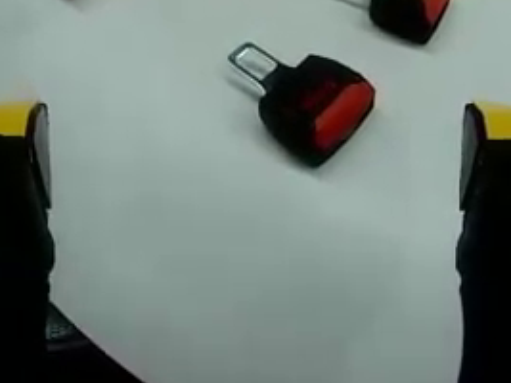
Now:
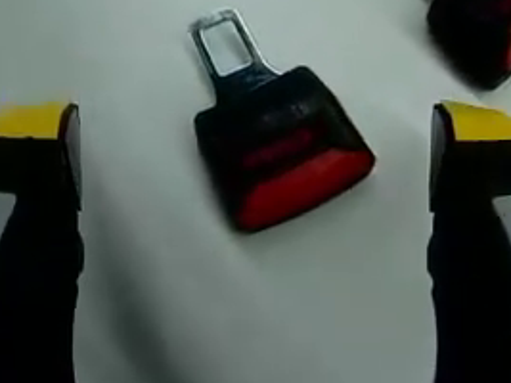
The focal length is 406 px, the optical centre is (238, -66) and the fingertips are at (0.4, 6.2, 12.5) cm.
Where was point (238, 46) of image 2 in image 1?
[264, 58]
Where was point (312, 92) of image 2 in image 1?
[324, 64]
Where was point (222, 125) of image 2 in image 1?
[278, 95]
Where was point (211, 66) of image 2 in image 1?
[251, 76]
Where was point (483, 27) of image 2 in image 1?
[403, 3]
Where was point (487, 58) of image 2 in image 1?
[414, 24]
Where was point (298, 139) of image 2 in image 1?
[329, 87]
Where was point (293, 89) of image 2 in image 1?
[311, 67]
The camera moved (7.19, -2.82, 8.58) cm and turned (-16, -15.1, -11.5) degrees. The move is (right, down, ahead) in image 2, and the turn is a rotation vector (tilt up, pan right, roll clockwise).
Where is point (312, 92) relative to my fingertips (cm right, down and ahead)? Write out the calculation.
Match in image 1: (324, 64)
Lens distortion: noticeable, but triangulation still works here
Corrected for the turn = (324, 64) rotated by (16, 15.1, 11.5) degrees = (418, -22)
Disparity in y = -22 − 92 = -114 px
Pixels from centre = -22 − (-66) = 44 px
Depth = (focal length × move down − pixels from centre × move ahead) ÷ disparity = (406 × (-2.82) − 44 × 8.58) ÷ (-114) = (-1144.92 − 377.52) ÷ (-114) = -1522.44 ÷ (-114) = 13.4 cm
Right of the camera ≈ 2.6 cm
Down from the camera ≈ 5.6 cm
From the fingertips = (right, down, depth) − fingertips = (2.6, 5.6, 13.4) − (0.4, 6.2, 12.5) = (2.2, -0.6, 0.9) cm
Between the fingers? maybe
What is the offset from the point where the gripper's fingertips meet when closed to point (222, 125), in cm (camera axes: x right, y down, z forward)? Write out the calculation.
Match in image 1: (278, 95)
Lens distortion: noticeable, but triangulation still works here
Corrected for the turn = (278, 95) rotated by (16, 15.1, 11.5) degrees = (362, -6)
Disparity in x = 362 − 222 = 140 px
Pixels from centre = 362 − 238 = 124 px
Depth = (focal length × move right − pixels from centre × move ahead) ÷ disparity = (406 × 7.19 − 124 × 8.58) ÷ 140 = (2919.14 − 1063.92) ÷ 140 = 1855.22 ÷ 140 = 13.3 cm
Right of the camera ≈ -0.6 cm
Down from the camera ≈ 6.8 cm
From the fingertips = (right, down, depth) − fingertips = (-0.6, 6.8, 13.3) − (0.4, 6.2, 12.5) = (-1.0, 0.6, 0.8) cm
Between the fingers? maybe
